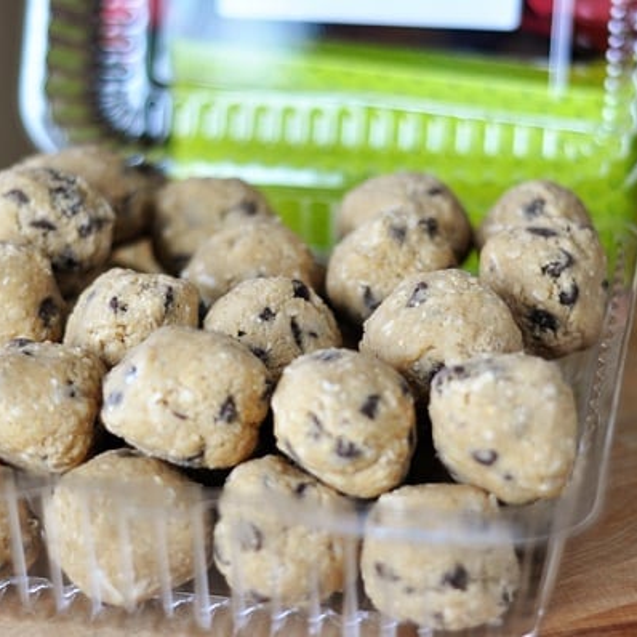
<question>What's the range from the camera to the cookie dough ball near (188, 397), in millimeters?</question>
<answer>440</answer>
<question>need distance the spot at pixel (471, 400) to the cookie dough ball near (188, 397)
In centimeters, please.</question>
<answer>6.3</answer>
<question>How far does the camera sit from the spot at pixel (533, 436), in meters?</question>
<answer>0.427</answer>
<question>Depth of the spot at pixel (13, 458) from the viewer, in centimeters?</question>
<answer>45.3</answer>
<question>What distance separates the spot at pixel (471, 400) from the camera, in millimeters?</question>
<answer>429</answer>
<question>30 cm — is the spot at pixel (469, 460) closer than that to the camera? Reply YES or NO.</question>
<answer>NO.</answer>
